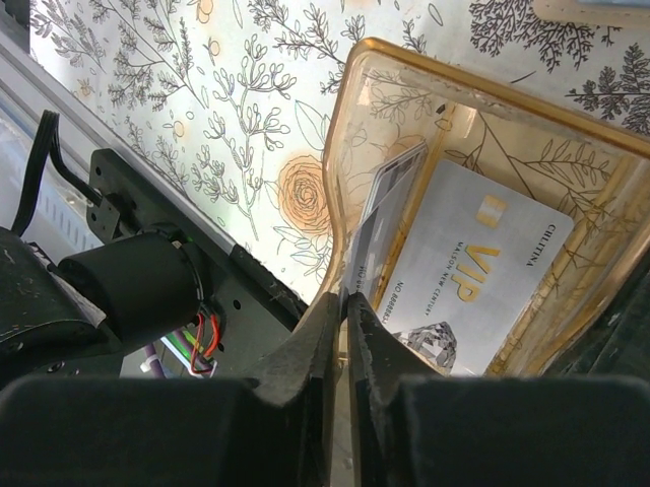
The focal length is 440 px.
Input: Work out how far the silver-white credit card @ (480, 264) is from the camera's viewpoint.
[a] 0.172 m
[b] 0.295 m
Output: [a]
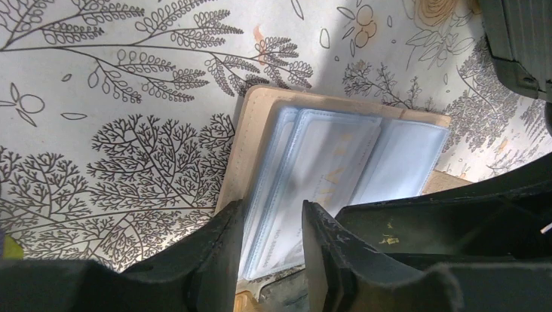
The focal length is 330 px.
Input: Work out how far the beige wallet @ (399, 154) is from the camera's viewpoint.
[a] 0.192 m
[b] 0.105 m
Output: [a]
